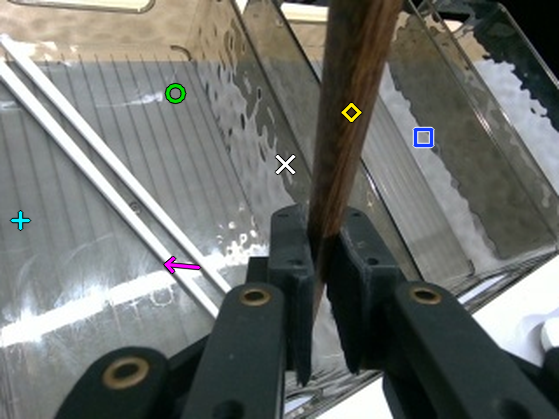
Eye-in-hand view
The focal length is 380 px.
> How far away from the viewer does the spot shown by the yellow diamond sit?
Around 6.6 cm.
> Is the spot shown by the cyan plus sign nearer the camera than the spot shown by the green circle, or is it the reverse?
The spot shown by the cyan plus sign.
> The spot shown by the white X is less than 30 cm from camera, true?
Yes.
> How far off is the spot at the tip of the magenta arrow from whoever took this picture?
Around 22.1 cm.
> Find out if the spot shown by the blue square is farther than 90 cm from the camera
No.
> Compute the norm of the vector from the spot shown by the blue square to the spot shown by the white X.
Around 18.9 cm.
